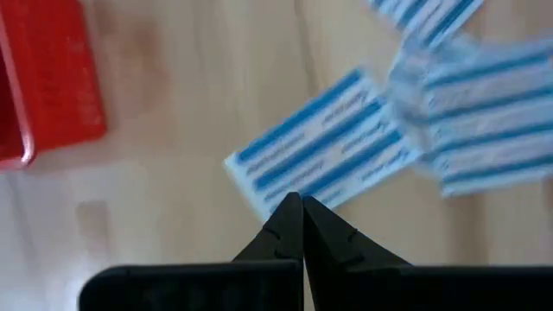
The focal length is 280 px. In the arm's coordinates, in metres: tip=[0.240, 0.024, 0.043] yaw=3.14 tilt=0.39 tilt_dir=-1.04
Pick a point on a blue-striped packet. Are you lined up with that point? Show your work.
Blue-striped packet: pixel (339, 146)
Going straight down, the gripper lands at: (314, 191)
Gap right in the image ≈ 0.014 m
Gap up in the image ≈ 0.025 m
Image right, in the arm's axes = (cos(yaw), sin(yaw)) = (cos(3.14), sin(3.14)) = (-1.000, 0.002)
Image up, in the arm's axes = (-sin(yaw), cos(yaw)) = (-0.002, -1.000)
Move = gap right × image right + gap up × image up = 0.014 × (-1.000, 0.002) + 0.025 × (-0.002, -1.000) = (-0.014, -0.025) m
Target = tip + move = (0.240, 0.024) + (-0.014, -0.025) = (0.226, -0.001) m
Distance to move = √((-0.014)² + (-0.025)²) = 0.029 m
Lined up (within 0.02 m)? 0.029 ≥ 0.02, so no
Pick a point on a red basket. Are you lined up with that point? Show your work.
Red basket: pixel (53, 117)
Going straight down, the gripper lands at: (314, 191)
Gap right in the image ≈ -0.119 m
Gap up in the image ≈ 0.039 m
Image right, in the arm's axes = (cos(yaw), sin(yaw)) = (cos(3.14), sin(3.14)) = (-1.000, 0.002)
Image up, in the arm's axes = (-sin(yaw), cos(yaw)) = (-0.002, -1.000)
Move = gap right × image right + gap up × image up = -0.119 × (-1.000, 0.002) + 0.039 × (-0.002, -1.000) = (0.119, -0.039) m
Target = tip + move = (0.240, 0.024) + (0.119, -0.039) = (0.359, -0.015) m
Distance to move = √(0.119² + (-0.039)²) = 0.125 m
Lined up (within 0.02 m)? 0.125 ≥ 0.02, so no
